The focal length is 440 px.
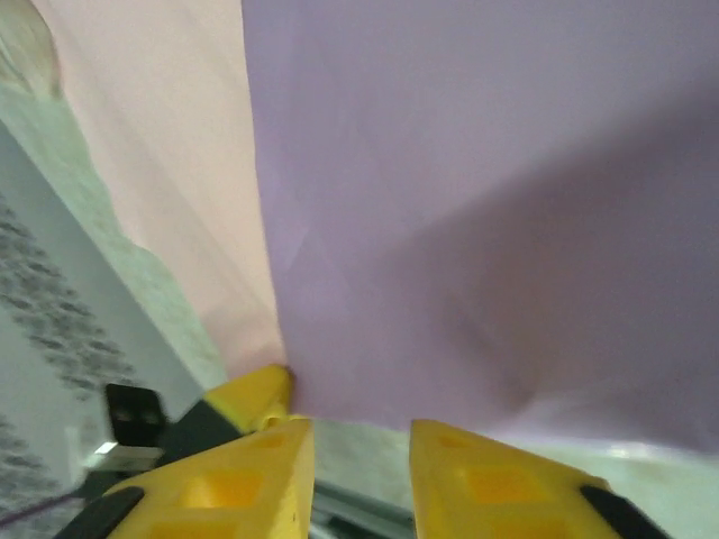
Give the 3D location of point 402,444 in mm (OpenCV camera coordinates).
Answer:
(23, 93, 240)

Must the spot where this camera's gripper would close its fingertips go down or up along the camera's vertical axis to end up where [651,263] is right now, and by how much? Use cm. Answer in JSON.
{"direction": "up", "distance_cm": 3.8}

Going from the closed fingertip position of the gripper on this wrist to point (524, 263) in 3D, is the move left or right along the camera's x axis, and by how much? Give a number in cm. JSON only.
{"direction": "right", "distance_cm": 4.5}

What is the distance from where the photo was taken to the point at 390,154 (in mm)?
135

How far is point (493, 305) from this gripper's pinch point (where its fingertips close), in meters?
0.067

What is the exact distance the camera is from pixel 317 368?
0.856 ft

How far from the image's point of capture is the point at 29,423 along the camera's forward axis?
0.501 metres

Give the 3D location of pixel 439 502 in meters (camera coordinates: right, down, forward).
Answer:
(0.012, 0.034, 0.065)

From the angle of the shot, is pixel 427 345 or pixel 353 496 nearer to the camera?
pixel 427 345

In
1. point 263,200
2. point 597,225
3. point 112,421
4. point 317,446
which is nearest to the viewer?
point 597,225

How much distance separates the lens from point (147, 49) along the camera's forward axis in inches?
7.73

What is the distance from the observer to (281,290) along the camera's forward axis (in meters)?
0.237

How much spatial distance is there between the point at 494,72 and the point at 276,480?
0.095m

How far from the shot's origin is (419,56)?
4.38 inches

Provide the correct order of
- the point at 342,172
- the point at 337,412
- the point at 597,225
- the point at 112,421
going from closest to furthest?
the point at 597,225 < the point at 342,172 < the point at 112,421 < the point at 337,412

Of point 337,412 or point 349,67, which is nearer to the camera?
point 349,67

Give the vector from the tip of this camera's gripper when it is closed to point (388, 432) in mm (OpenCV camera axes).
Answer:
(15, 53, 151)

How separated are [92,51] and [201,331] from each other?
23.2 cm

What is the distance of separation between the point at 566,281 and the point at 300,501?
0.084 m

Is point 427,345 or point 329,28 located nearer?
point 329,28

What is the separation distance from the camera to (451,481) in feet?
0.216

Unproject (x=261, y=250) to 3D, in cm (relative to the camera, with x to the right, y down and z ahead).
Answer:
(-5.1, -1.2, 22.7)

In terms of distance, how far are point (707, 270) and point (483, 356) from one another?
0.077 meters

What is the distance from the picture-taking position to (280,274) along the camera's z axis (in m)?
0.228

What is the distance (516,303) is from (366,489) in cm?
24.4

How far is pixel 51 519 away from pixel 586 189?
2.080 ft

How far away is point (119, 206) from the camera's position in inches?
13.88
